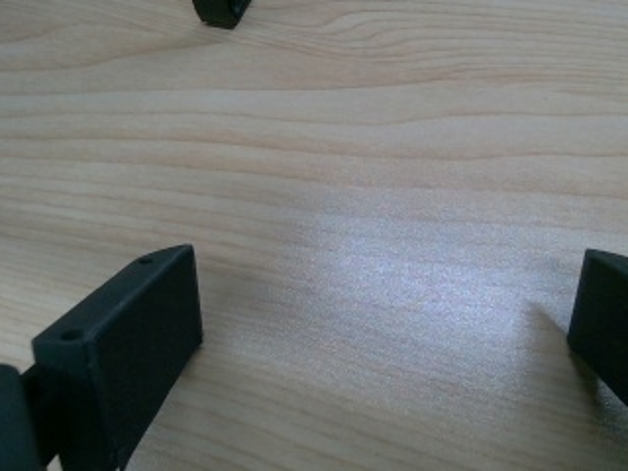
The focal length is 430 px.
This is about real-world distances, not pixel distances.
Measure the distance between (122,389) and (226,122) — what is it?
0.123m

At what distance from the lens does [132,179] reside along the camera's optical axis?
0.535 ft

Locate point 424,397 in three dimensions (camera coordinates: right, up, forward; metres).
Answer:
(0.031, -0.045, 0.117)

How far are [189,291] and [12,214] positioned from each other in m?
0.109

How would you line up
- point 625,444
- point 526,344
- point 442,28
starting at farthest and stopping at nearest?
1. point 442,28
2. point 526,344
3. point 625,444

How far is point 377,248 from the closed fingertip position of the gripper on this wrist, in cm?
2.8

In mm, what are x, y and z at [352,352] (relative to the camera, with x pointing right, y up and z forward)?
(12, -34, 126)

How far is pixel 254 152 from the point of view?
0.163 metres

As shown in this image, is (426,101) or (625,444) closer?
(625,444)

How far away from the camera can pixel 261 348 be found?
129 mm

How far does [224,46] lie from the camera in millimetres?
191

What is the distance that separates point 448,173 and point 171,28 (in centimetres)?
14.4

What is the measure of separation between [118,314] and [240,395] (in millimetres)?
64

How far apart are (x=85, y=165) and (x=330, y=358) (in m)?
0.119

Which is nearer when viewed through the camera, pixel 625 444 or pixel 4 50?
pixel 625 444

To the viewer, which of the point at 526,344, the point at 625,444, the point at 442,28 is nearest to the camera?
the point at 625,444

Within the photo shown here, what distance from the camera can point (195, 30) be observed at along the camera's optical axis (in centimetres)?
19.8

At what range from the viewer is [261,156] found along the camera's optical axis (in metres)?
0.162

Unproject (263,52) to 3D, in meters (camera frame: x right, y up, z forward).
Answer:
(-0.021, 0.080, 0.186)

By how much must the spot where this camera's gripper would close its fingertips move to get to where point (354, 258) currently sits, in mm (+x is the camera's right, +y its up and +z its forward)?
(-4, -1, 28)

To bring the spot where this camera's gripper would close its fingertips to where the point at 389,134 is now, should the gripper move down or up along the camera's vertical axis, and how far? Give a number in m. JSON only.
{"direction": "up", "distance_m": 0.045}

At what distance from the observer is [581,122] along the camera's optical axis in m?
0.151

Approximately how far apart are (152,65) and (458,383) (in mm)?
176

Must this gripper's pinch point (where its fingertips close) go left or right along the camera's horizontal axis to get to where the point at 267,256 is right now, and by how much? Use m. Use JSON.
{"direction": "left", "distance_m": 0.032}

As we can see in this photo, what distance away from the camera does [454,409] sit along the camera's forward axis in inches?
4.53

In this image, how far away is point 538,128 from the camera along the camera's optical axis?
15.2 centimetres
